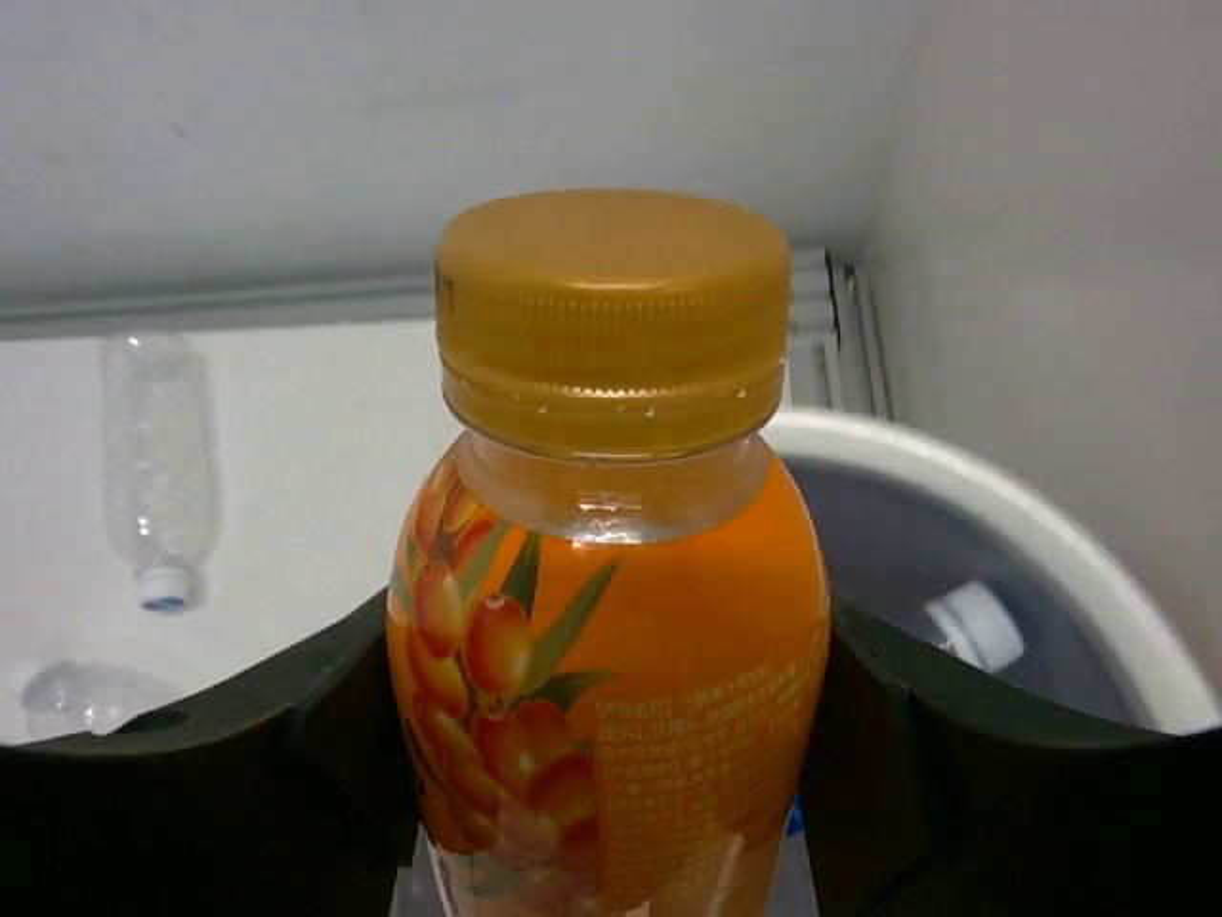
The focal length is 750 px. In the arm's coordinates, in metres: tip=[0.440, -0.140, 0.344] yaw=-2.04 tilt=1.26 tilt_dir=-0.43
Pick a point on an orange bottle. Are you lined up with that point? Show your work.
Orange bottle: pixel (608, 621)
Going straight down, the gripper lands at: (610, 577)
Gap right in the picture ≈ 0.007 m
Gap up in the picture ≈ -0.021 m
Picture right, in the arm's axes = (cos(yaw), sin(yaw)) = (cos(-2.04), sin(-2.04)) = (-0.452, -0.892)
Picture up, in the arm's axes = (-sin(yaw), cos(yaw)) = (0.892, -0.452)
Move = gap right × picture right + gap up × picture up = 0.007 × (-0.452, -0.892) + (-0.021) × (0.892, -0.452) = (-0.022, 0.003) m
Target = tip + move = (0.440, -0.140) + (-0.022, 0.003) = (0.418, -0.137) m
Length of the move = √((-0.022)² + 0.003²) = 0.022 m
Lined up (within 0.02 m)? 0.022 ≥ 0.02, so no
